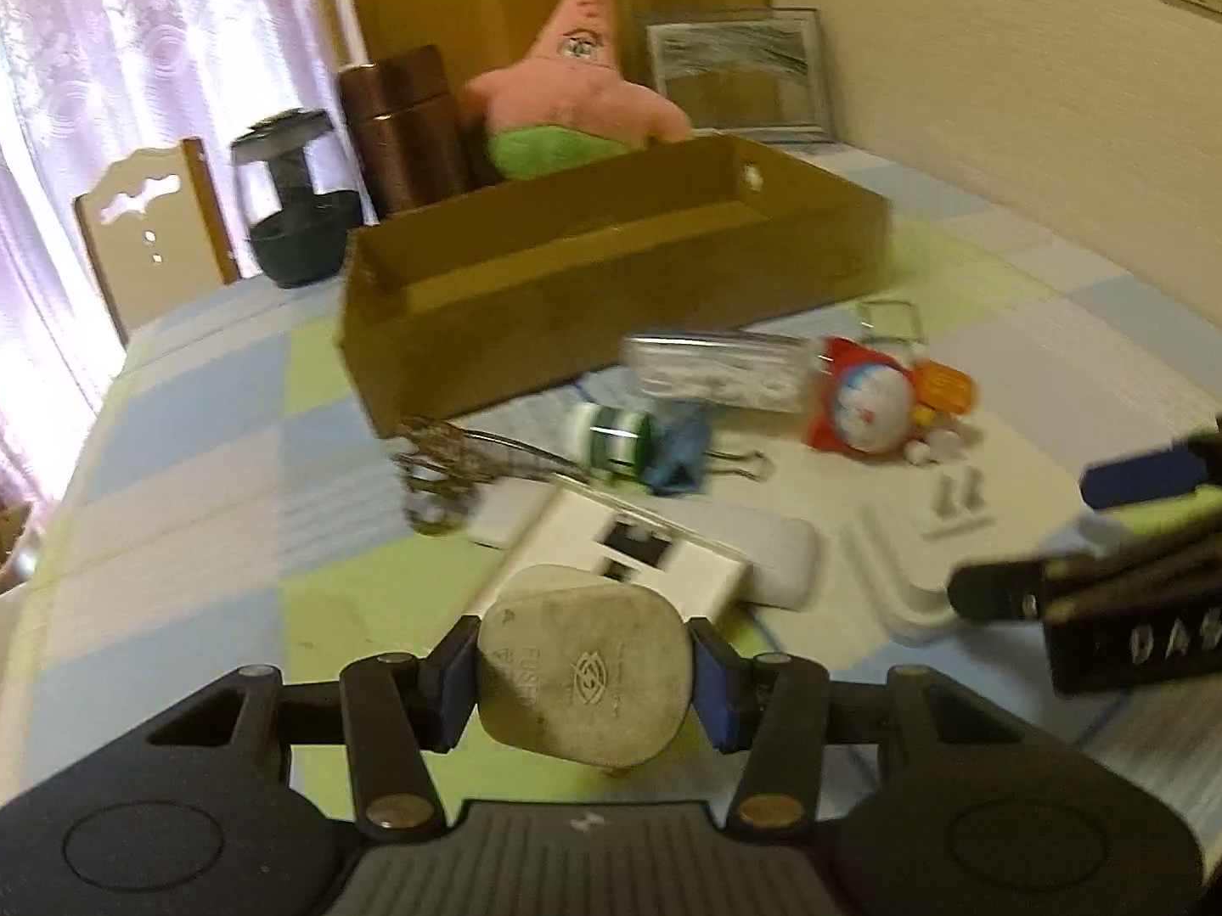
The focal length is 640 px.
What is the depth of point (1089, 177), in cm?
37.0
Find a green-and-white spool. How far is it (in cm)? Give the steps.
Position in the image: (605, 440)
Opposite edges: (565, 433), (651, 447)
Span in pixels = √((651 − 565)² + (447 − 433)²) = 87 px
Actual span ≈ 3.9 cm
Depth = focal length × actual span / span in pixels = 640 × 3.9 / 87 = 28.7 cm
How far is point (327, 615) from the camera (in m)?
0.253
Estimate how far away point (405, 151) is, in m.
0.523
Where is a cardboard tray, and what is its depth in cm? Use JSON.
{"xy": [492, 295], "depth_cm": 30.7}
